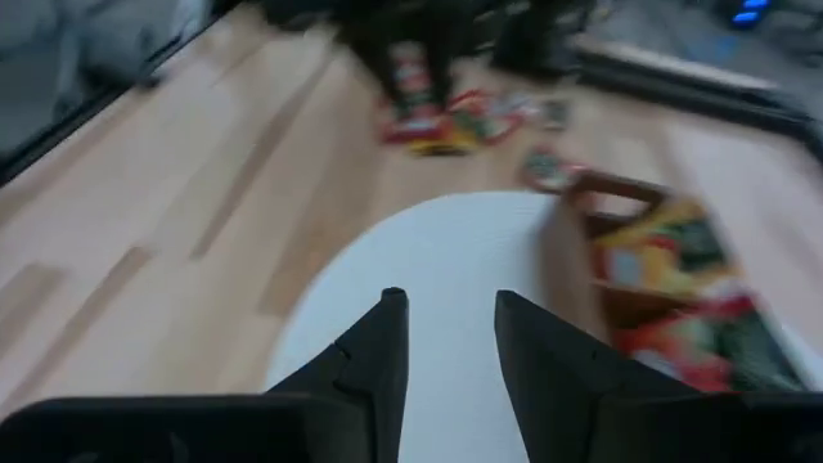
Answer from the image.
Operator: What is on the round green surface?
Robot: The round surface is white, not green, and a brown box of colorful items is on it.
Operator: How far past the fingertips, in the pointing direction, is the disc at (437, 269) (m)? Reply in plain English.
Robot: For the fingertips to be even with the disc at (437, 269), the arm must advance 0.153 m.
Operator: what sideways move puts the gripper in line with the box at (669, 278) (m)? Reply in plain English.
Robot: Taken left-right from the claw, the box at (669, 278) is located 0.142 m right.
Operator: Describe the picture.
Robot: A blurry view past two black gripper fingers shows a wooden table with a round white surface, a brown box of colorful packages, and more colorful items farther back.
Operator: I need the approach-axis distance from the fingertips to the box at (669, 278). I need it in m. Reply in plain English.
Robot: Counting only the direction the gripper points, the box at (669, 278) is ahead of the jaw tips by 0.127 m.
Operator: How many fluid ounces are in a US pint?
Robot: There are 16 US fluid ounces in a US pint.
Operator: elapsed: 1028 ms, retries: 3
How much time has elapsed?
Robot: The elapsed time is 1028 ms.
